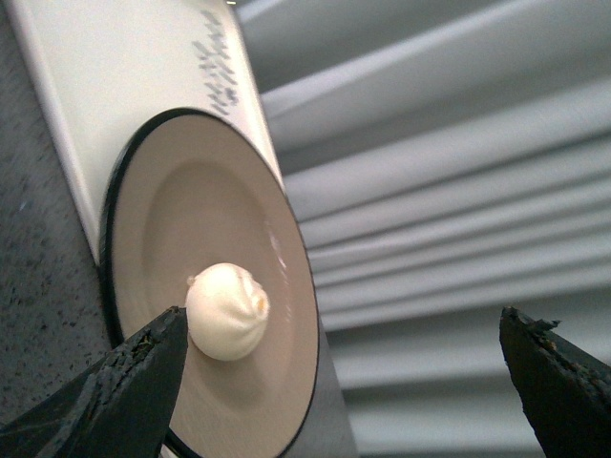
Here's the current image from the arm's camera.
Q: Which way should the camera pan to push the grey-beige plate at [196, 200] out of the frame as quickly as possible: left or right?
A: right
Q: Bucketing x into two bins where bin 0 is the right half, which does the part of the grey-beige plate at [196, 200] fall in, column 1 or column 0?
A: column 1
